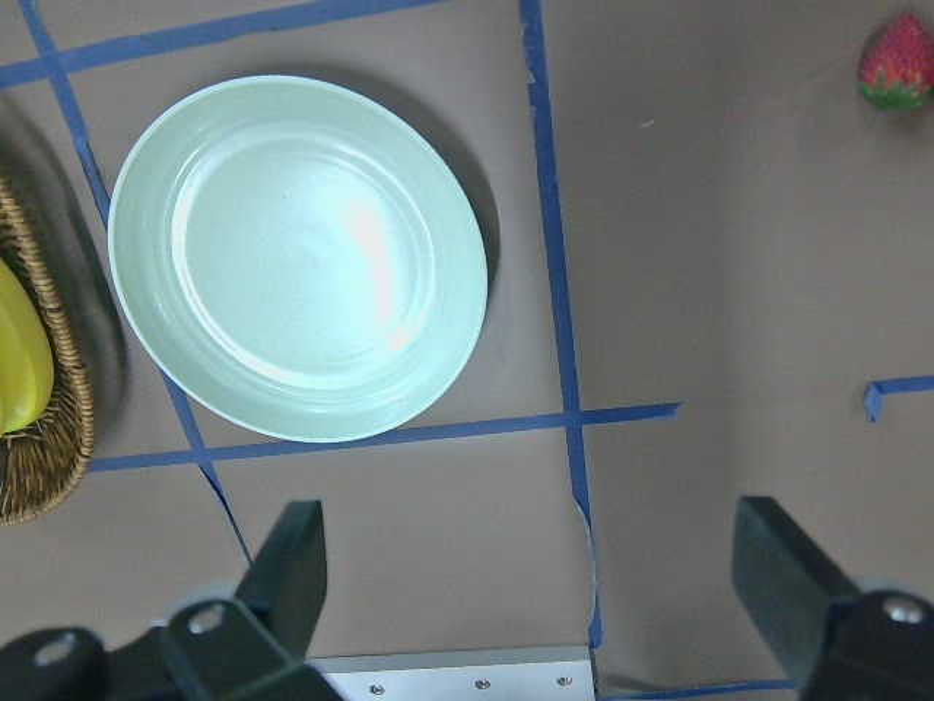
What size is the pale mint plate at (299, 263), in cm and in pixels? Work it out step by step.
Actual span ≈ 19.5 cm
Edge pixels: (157, 119), (436, 398)
Apparent span = √((436 − 157)² + (398 − 119)²) = 395 px
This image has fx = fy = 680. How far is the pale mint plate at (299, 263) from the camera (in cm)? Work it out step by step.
Depth = focal length × actual span ÷ apparent span = 680 × 19.5 ÷ 395 = 33.6 cm
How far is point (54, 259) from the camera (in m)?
0.384
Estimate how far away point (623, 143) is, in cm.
33.6
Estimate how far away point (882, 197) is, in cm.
33.9
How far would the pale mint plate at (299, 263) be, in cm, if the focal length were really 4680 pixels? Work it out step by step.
Depth = focal length × actual span ÷ apparent span = 4680 × 19.5 ÷ 395 = 231.0 cm
